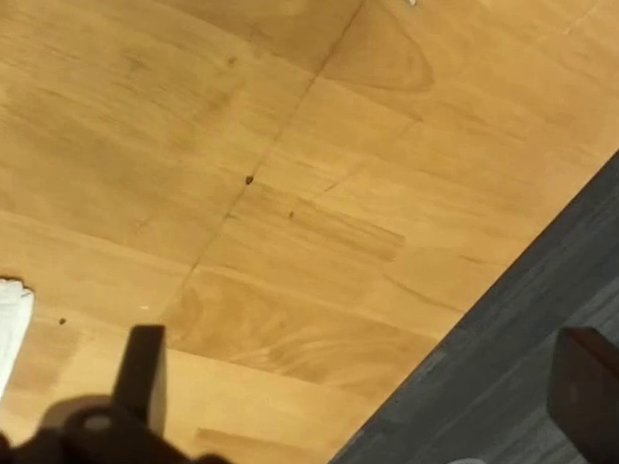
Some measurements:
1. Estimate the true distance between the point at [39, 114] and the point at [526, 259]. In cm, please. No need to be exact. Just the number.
173
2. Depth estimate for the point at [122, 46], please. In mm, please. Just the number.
376
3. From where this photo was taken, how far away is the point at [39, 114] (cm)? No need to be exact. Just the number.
38
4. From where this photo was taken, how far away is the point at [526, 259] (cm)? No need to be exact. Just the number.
195
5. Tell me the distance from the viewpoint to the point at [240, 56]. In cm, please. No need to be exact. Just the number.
40
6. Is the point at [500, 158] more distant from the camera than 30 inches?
No.
